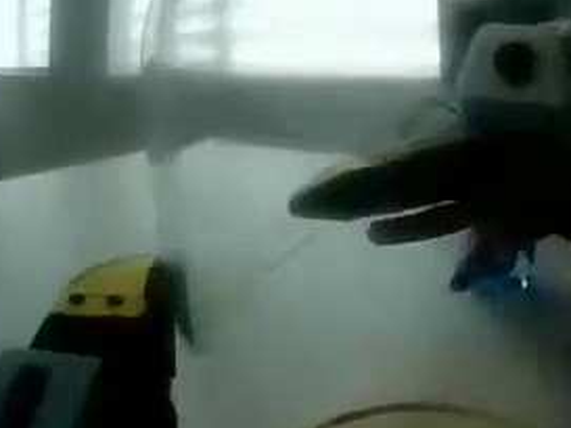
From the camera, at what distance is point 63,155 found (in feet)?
7.52

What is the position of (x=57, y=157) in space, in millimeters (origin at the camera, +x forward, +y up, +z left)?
(2328, 214, 1343)

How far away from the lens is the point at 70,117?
2.20 meters

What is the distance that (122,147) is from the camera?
6.711 ft

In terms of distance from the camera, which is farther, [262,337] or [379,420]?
[262,337]

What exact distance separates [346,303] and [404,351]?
9.2 centimetres

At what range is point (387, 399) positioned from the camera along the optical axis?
11.24 inches

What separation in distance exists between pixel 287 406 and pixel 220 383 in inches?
2.14

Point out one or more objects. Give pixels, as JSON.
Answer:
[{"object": "cover", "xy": [364, 80]}]

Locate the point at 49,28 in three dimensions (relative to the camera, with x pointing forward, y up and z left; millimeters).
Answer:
(2195, 922, 1472)

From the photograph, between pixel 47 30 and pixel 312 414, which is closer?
pixel 312 414

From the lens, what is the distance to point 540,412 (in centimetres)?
23.8

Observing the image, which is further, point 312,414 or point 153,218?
point 153,218

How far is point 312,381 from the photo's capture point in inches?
12.41

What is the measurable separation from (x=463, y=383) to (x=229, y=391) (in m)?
0.16

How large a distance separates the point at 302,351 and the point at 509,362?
16.0cm

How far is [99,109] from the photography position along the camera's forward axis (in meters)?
2.07

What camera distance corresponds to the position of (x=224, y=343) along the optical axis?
36.5 cm
